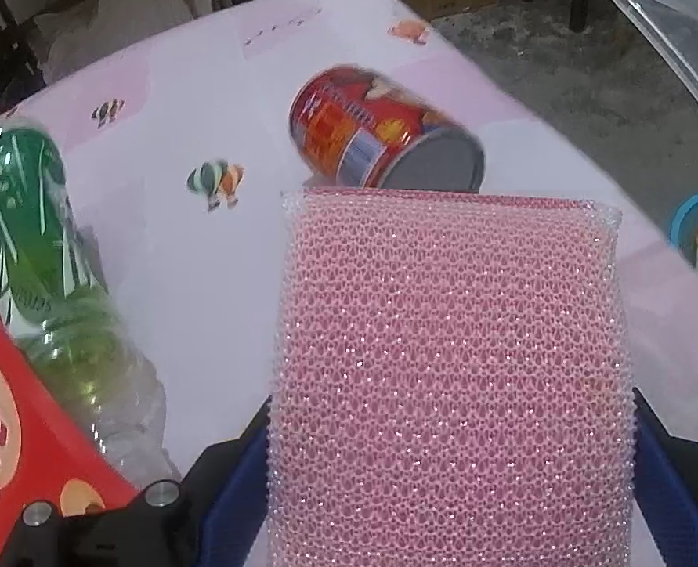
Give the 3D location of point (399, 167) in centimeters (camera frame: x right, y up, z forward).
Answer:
(2.2, 5.2, 21.1)

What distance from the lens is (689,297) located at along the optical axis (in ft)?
0.644

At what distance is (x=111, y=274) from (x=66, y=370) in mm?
110

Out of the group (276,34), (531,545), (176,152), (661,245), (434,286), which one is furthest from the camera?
(276,34)

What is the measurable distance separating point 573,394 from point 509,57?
1.276 m

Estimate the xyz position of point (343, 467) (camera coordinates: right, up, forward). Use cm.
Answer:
(-0.2, -3.6, 9.0)

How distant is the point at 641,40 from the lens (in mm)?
1100

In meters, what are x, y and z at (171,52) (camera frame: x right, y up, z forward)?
(-0.213, 0.252, 0.473)

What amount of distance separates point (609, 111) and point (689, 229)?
51.9 cm

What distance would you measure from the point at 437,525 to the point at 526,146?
250 mm

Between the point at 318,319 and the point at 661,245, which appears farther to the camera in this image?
the point at 661,245

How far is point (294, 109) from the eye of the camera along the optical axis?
0.866ft

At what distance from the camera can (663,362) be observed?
178 mm

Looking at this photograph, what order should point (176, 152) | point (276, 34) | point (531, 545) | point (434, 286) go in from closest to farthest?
point (531, 545) < point (434, 286) < point (176, 152) < point (276, 34)

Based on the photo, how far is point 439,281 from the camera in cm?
9.9

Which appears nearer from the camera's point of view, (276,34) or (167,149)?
(167,149)

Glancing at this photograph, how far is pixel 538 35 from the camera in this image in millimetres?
1183

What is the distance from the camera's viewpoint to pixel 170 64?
0.452m

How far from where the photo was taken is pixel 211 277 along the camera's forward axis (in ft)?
0.871

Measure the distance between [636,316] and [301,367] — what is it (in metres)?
0.172

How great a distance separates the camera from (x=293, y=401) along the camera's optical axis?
9.6 cm

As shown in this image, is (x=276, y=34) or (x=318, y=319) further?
(x=276, y=34)

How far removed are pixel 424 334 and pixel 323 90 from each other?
0.192 meters
